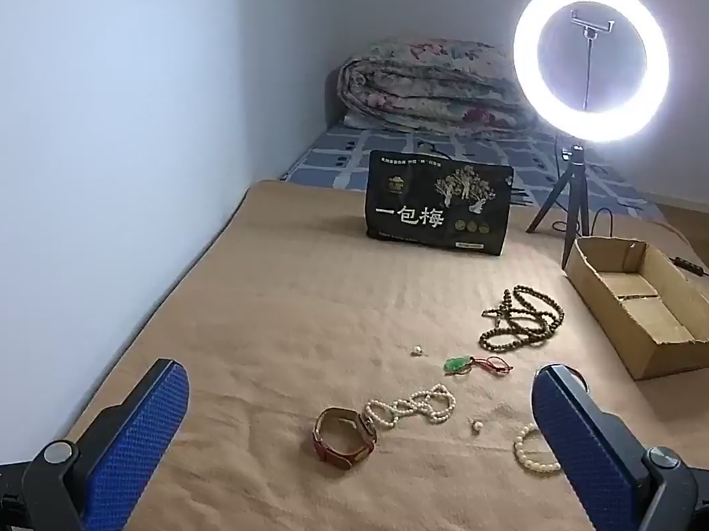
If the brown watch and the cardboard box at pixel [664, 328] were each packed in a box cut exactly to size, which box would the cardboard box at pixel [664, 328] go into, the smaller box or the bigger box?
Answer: The bigger box.
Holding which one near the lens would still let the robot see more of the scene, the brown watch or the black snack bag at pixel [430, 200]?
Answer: The brown watch.
